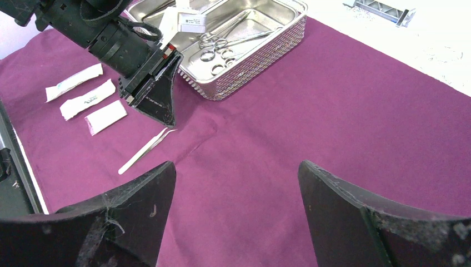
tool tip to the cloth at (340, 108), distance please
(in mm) about 301 mm
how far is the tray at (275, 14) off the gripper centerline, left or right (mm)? right 79 mm
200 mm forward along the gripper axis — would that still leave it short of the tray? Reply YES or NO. YES
